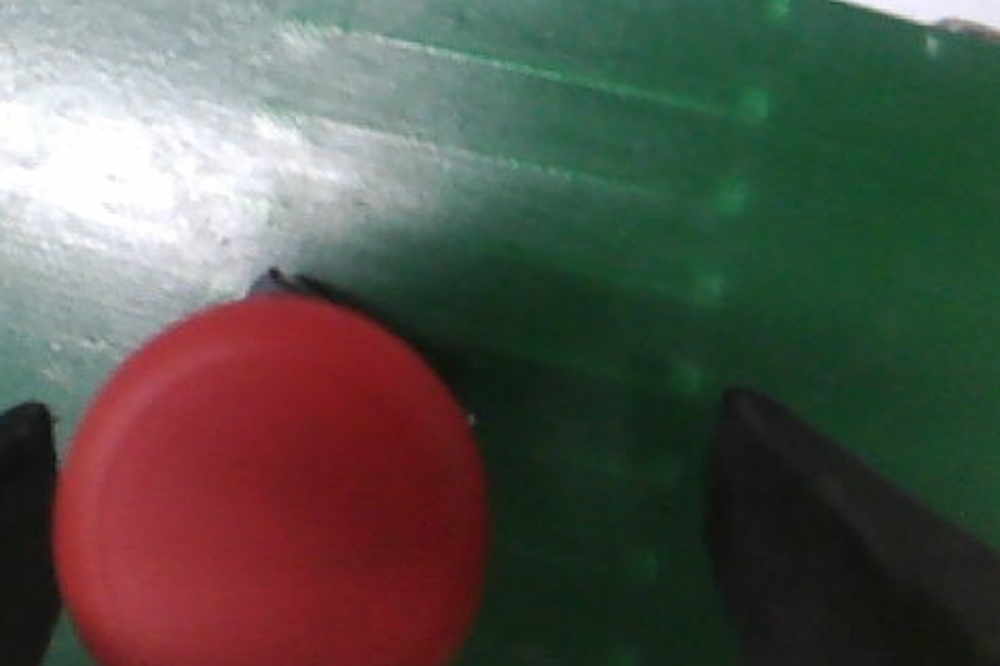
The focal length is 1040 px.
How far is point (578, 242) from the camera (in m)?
0.169
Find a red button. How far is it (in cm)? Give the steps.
Position in the image: (273, 502)
Edge pixels: (56, 510), (485, 510)
Span in the image = 485 - 56 = 429 px
True span ≈ 3.5 cm
Depth = focal length * true span / span in the image = 1040 * 3.5 / 429 = 8.5 cm
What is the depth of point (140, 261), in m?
0.168
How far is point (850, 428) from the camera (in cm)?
16.7
